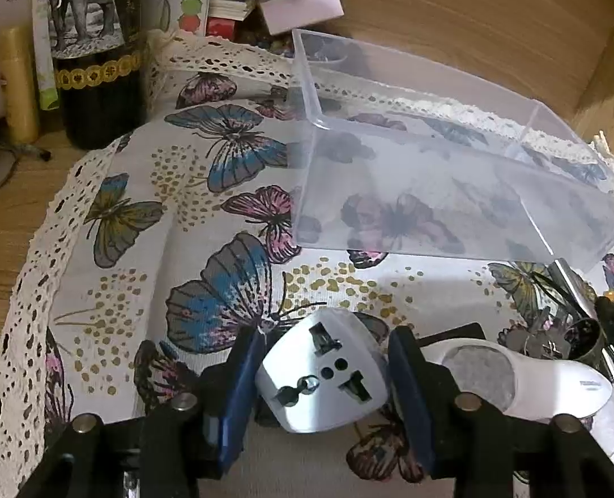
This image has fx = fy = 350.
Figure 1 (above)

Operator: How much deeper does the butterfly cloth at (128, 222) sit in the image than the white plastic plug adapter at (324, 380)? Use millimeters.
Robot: 70
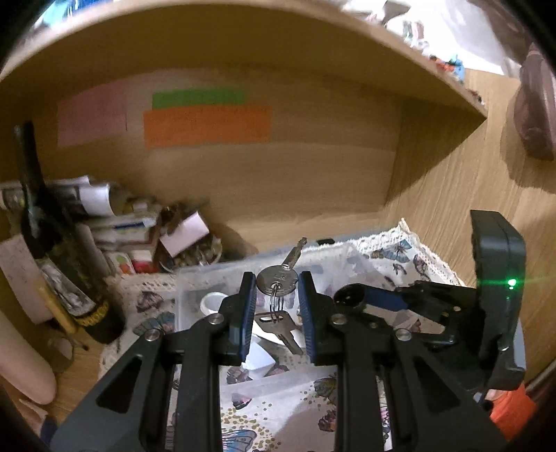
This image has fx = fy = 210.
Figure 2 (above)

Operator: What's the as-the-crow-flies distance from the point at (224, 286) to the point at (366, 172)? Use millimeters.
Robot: 379
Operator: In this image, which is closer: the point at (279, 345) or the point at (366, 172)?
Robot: point at (279, 345)
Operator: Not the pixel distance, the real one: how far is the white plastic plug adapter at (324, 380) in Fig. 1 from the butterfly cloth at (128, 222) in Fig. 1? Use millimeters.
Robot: 132
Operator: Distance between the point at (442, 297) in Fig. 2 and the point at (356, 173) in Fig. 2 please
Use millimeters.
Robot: 349
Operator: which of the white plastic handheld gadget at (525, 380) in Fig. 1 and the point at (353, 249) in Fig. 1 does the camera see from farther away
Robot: point at (353, 249) in Fig. 1
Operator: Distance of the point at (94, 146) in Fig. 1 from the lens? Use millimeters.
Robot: 213
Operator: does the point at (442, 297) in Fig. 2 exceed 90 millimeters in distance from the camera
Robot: Yes
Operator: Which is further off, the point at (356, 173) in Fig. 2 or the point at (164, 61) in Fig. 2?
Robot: point at (356, 173) in Fig. 2
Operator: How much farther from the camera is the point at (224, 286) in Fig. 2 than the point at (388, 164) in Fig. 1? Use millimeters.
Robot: 180
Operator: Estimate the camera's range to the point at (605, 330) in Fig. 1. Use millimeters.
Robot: 174
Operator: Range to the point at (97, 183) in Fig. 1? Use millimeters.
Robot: 183
